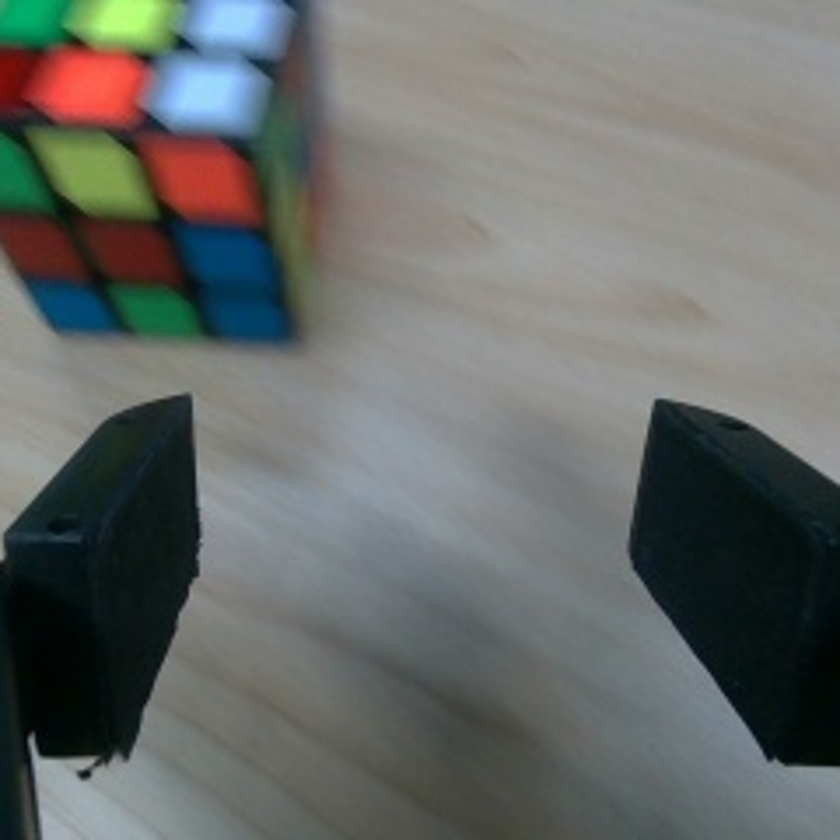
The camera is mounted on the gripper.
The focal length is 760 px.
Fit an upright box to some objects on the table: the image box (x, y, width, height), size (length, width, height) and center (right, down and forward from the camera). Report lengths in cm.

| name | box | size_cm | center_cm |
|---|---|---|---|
| blue object | [175, 224, 105, 70] | [1.7, 0.3, 3.3] | [-3.5, -2.4, 14.5] |
| blue object | [28, 280, 91, 52] | [1.4, 0.3, 1.7] | [-7.1, -2.2, 15.2] |

